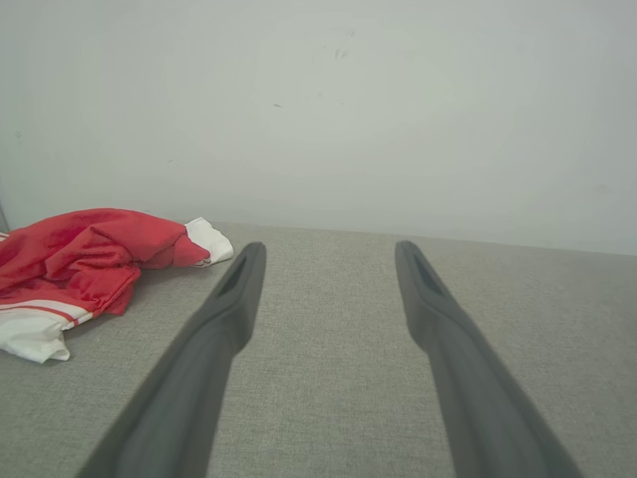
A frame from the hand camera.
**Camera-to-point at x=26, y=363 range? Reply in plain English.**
26.7 cm or so.

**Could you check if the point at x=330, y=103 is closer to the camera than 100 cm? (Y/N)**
Y

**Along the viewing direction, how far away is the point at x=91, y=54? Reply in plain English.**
It's 57.4 cm away.

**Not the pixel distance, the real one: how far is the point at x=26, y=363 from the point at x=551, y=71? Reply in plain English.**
roughly 79.3 cm

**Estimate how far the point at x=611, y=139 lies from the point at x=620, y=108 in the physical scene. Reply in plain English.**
They're about 5.6 cm apart.

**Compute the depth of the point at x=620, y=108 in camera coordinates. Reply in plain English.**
Estimated at 53.5 cm.

